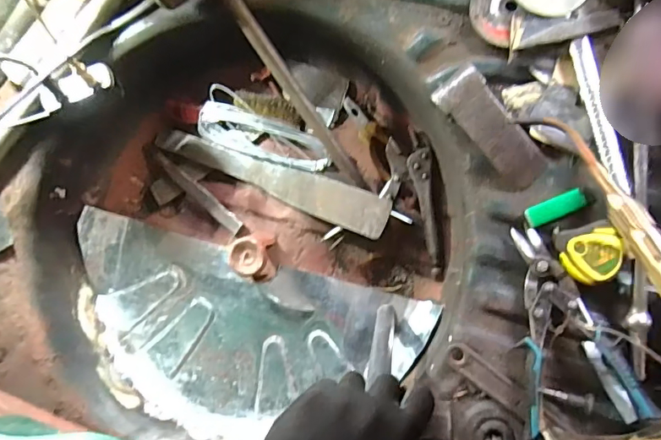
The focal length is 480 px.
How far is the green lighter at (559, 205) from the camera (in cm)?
55.8
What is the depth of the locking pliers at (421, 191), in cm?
69.9
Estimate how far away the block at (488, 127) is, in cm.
56.7
